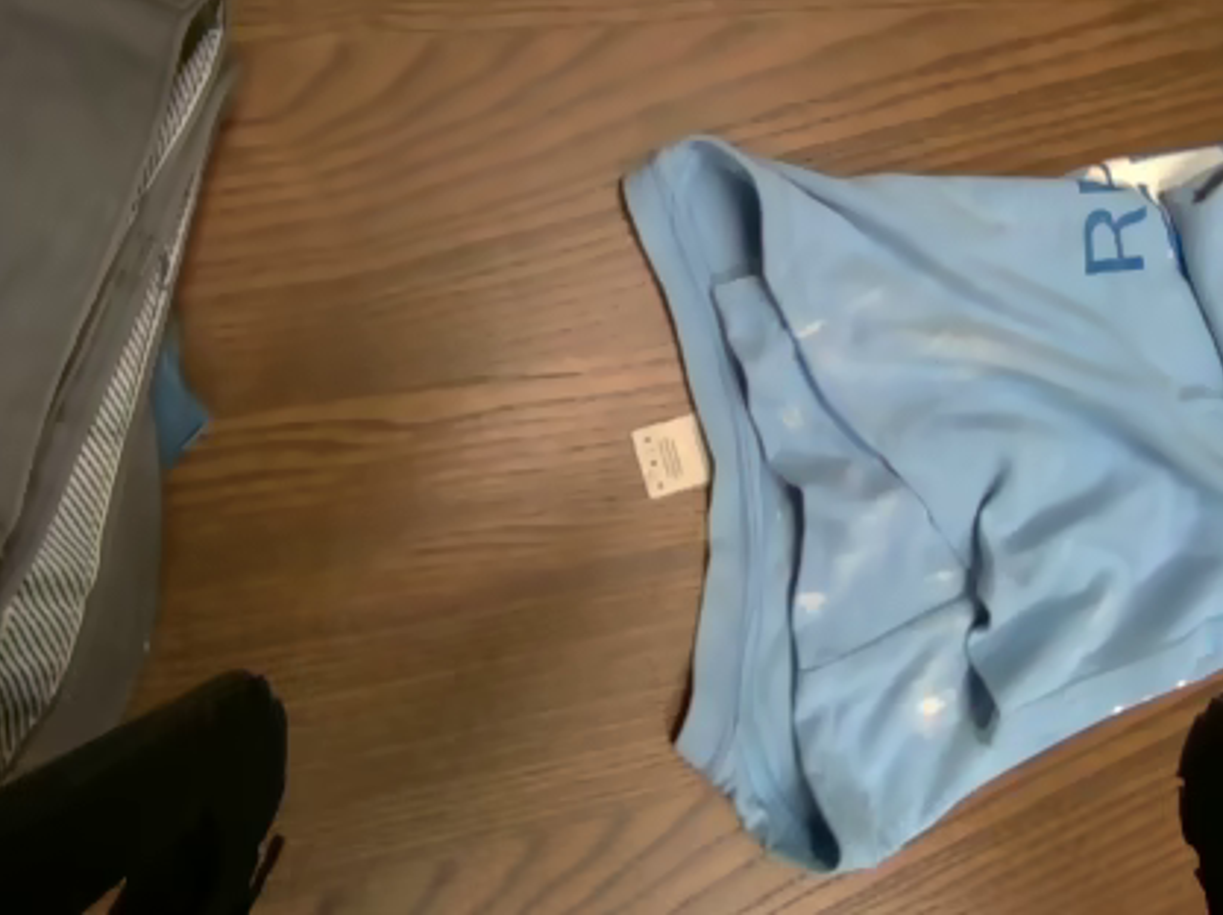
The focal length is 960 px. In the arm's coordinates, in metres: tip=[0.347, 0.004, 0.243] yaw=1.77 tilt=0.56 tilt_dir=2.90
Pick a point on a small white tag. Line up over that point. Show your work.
Small white tag: at (667, 444)
Going straight down, the gripper lands at: (553, 515)
Gap right in the image ≈ 0.041 m
Gap up in the image ≈ 0.025 m
Image right, in the arm's axes = (cos(yaw), sin(yaw)) = (cos(1.77), sin(1.77)) = (-0.198, 0.980)
Image up, in the arm's axes = (-sin(yaw), cos(yaw)) = (-0.980, -0.198)
Move = gap right × image right + gap up × image up = 0.041 × (-0.198, 0.980) + 0.025 × (-0.980, -0.198) = (-0.033, 0.035) m
Target = tip + move = (0.347, 0.004) + (-0.033, 0.035) = (0.314, 0.039) m
Length of the move = √((-0.033)² + 0.035²) = 0.048 m
Lined up before moving (within 0.02 m)? 0.048 ≥ 0.02, so no
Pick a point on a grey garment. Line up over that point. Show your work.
Grey garment: at (42, 30)
Going straight down, the gripper lands at: (553, 515)
Gap right in the image ≈ -0.133 m
Gap up in the image ≈ 0.129 m
Image right, in the arm's axes = (cos(yaw), sin(yaw)) = (cos(1.77), sin(1.77)) = (-0.198, 0.980)
Image up, in the arm's axes = (-sin(yaw), cos(yaw)) = (-0.980, -0.198)
Move = gap right × image right + gap up × image up = -0.133 × (-0.198, 0.980) + 0.129 × (-0.980, -0.198) = (-0.100, -0.156) m
Target = tip + move = (0.347, 0.004) + (-0.100, -0.156) = (0.247, -0.152) m
Length of the move = √((-0.100)² + (-0.156)²) = 0.185 m
Lined up before moving (within 0.02 m)? 0.185 ≥ 0.02, so no
